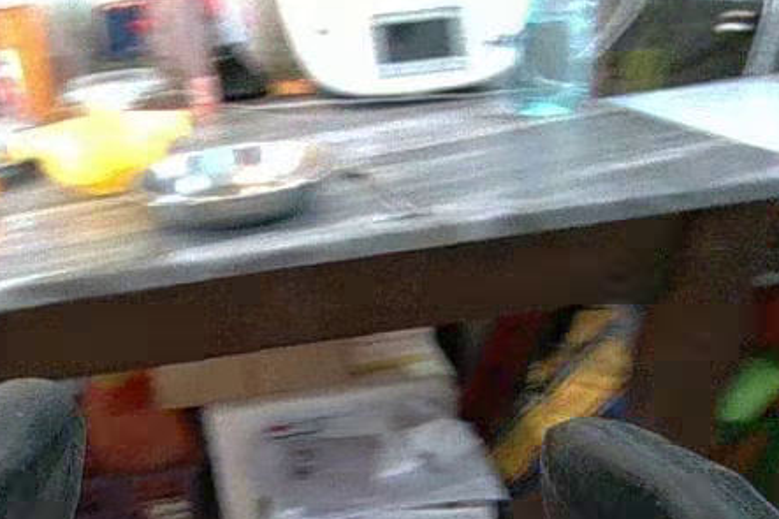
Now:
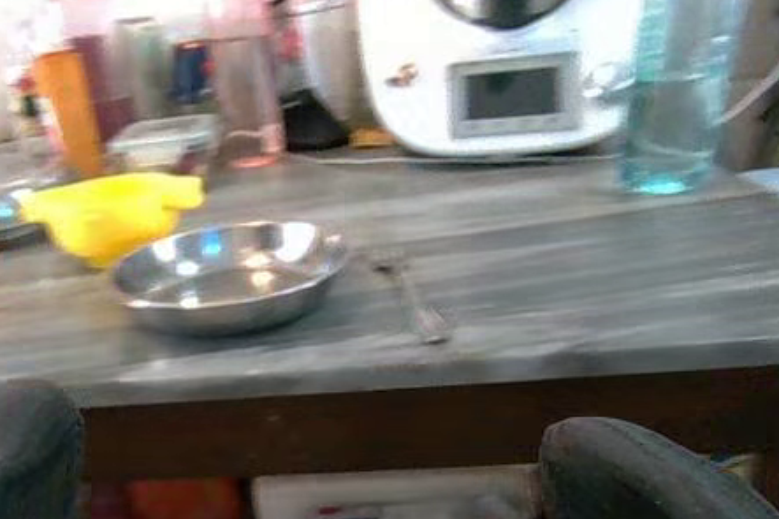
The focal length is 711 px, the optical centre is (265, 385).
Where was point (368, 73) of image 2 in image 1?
[289, 27]
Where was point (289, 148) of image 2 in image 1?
[225, 97]
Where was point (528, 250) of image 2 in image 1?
[457, 156]
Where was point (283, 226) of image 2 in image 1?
[261, 145]
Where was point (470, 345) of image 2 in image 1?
[437, 216]
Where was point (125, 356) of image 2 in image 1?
[155, 250]
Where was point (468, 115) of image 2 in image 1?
[386, 58]
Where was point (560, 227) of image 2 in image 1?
[476, 140]
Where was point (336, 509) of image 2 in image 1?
[286, 426]
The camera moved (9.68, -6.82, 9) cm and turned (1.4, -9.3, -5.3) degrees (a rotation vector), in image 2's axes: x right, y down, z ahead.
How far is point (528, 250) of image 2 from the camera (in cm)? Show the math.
In image 1: (457, 156)
Lens distortion: small
Corrected for the turn = (457, 156) rotated by (-1.4, 9.3, 5.3) degrees = (607, 187)
Disparity in x = 607 - 528 = 79 px
Pixels from centre = 607 - 265 = 342 px
Depth = (focal length × move right - pixels from centre × move ahead) / disparity = (711 × 9.68 - 342 × 9) / 79 = (6882.48 - 3078) / 79 = 3804.48 / 79 = 48.2 cm
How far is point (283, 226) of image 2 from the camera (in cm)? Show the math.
In image 1: (261, 145)
Lens distortion: small
Corrected for the turn = (261, 145) rotated by (-1.4, 9.3, 5.3) degrees = (398, 167)
Disparity in x = 398 - 283 = 115 px
Pixels from centre = 398 - 265 = 133 px
Depth = (focal length × move right - pixels from centre × move ahead) / disparity = (711 × 9.68 - 133 × 9) / 115 = (6882.48 - 1197) / 115 = 5685.48 / 115 = 49.4 cm
